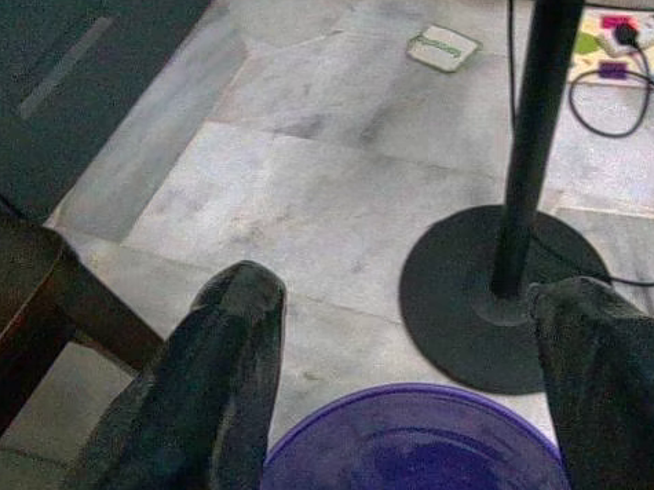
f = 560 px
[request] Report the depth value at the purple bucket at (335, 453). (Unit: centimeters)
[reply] 47.4 cm
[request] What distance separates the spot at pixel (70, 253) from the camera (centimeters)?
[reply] 40.9 cm
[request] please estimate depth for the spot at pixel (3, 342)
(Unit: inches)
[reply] 14.6 in
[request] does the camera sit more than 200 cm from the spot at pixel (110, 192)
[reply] nope
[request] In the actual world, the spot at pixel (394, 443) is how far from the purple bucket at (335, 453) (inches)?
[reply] 2.4 in
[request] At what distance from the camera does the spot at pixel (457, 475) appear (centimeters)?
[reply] 54.0 cm
